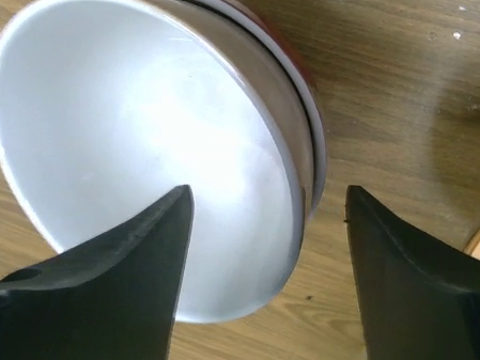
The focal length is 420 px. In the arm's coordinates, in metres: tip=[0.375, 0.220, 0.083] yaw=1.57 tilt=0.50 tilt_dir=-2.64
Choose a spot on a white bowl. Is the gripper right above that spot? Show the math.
White bowl: at (126, 95)
Spot straight below the gripper: (306, 124)
Gap right in the picture ~ -0.062 m
Gap up in the picture ~ 0.027 m
Picture right, in the arm's axes = (cos(yaw), sin(yaw)) = (cos(1.57), sin(1.57)) = (0.001, 1.000)
Picture up, in the arm's axes = (-sin(yaw), cos(yaw)) = (-1.000, 0.001)
Move = gap right * picture right + gap up * picture up = -0.062 * (0.001, 1.000) + 0.027 * (-1.000, 0.001) = (-0.027, -0.062) m
Target = tip + move = (0.375, 0.220) + (-0.027, -0.062) = (0.348, 0.158) m
Distance to move = sqrt((-0.027)**2 + (-0.062)**2) = 0.068 m
Lined up (within 0.02 m)? 0.068 >= 0.02, so no
